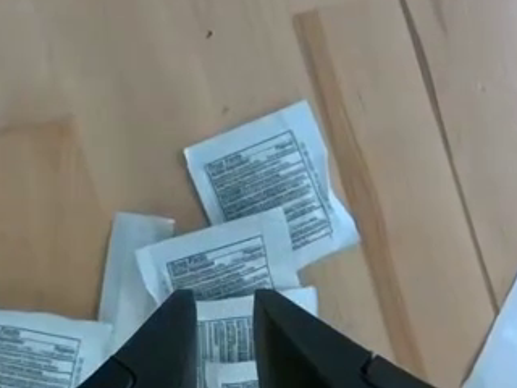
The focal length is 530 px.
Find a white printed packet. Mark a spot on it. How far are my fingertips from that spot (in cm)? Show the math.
Where the fingertips would meet: pixel (238, 321), depth: about 10.9 cm
White printed packet: pixel (259, 167), depth: about 19.0 cm
Ahead = object depth - fingertip depth = 19.0 - 10.9 = 8.1 cm
Right of the fingertips: about 1.5 cm
Down from the fingertips: about -4.1 cm
Distance = sqrt(ahead^2 + right^2 + down^2) = sqrt(8.1^2 + 1.5^2 + (-4.1)^2) = 9.2 cm
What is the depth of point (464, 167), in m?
0.20
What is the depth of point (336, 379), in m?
0.07
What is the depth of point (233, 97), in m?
0.19
